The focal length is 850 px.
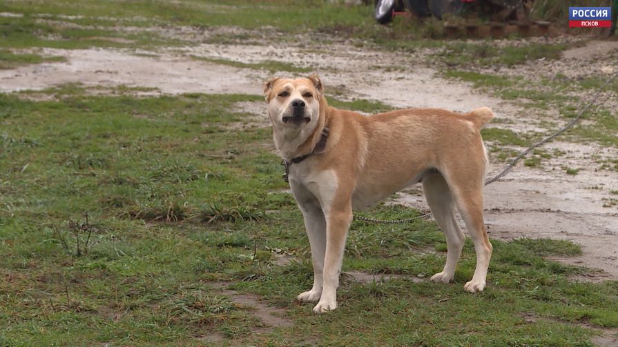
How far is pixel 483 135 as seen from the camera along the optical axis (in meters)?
11.8

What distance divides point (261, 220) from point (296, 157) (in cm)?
231

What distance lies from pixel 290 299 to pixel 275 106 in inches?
52.7

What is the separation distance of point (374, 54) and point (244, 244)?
1312 cm

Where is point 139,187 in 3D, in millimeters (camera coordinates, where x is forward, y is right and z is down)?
(8828, -1759, 144)

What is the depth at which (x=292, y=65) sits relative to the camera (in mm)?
17500

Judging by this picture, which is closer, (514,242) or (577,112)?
(514,242)

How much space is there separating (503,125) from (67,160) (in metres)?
6.34

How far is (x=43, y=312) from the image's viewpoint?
5.41m

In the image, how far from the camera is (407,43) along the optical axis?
20.4 metres

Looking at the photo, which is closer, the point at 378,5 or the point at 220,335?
the point at 220,335

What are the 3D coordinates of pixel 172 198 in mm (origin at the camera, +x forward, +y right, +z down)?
(8430, -1351, 247)

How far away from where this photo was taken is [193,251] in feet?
22.7

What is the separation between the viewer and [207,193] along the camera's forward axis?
8.73m

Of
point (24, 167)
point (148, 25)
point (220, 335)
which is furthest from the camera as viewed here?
point (148, 25)

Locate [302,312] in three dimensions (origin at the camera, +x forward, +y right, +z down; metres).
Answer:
(5.60, -0.04, 0.92)

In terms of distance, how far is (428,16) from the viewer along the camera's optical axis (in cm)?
2262

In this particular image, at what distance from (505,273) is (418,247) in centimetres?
98

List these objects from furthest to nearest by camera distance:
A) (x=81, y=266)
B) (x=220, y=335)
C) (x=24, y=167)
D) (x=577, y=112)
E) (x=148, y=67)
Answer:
1. (x=148, y=67)
2. (x=577, y=112)
3. (x=24, y=167)
4. (x=81, y=266)
5. (x=220, y=335)

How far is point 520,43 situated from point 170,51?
7929mm

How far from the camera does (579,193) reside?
897cm

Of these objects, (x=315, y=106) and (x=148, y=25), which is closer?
(x=315, y=106)

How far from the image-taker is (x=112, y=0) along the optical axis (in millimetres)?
29500
